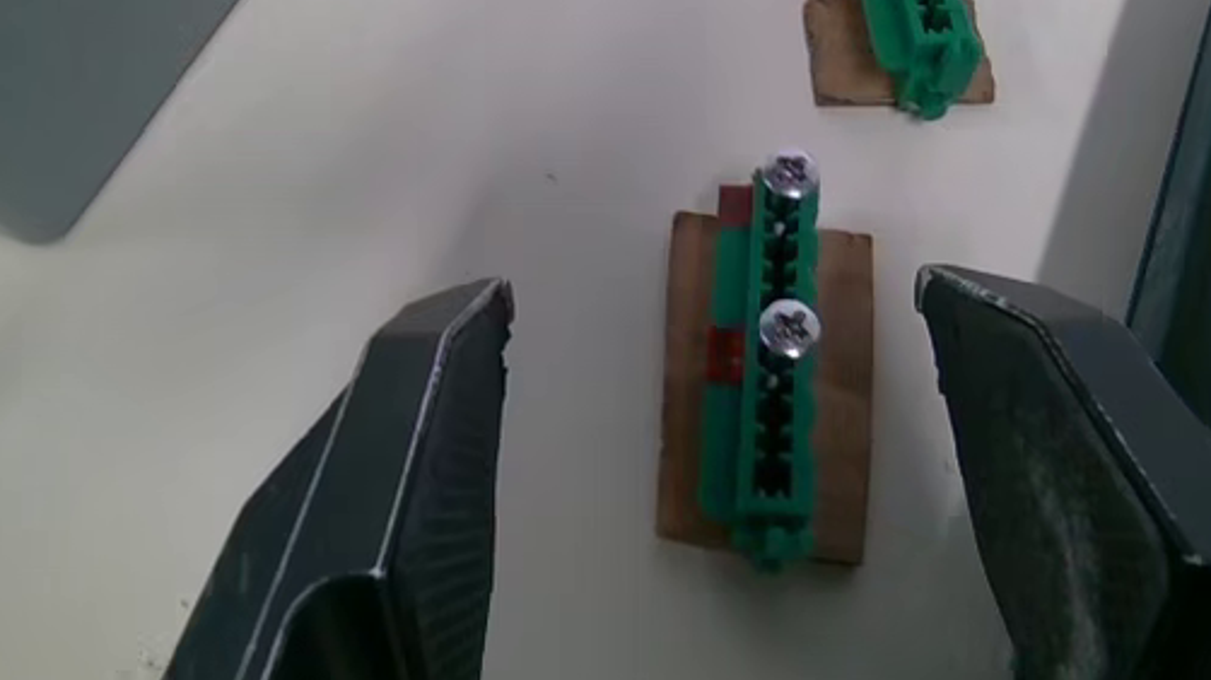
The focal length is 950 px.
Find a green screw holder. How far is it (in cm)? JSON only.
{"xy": [765, 329], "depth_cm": 11.0}
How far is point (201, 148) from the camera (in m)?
0.135
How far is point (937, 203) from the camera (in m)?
0.131
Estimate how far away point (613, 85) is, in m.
0.140
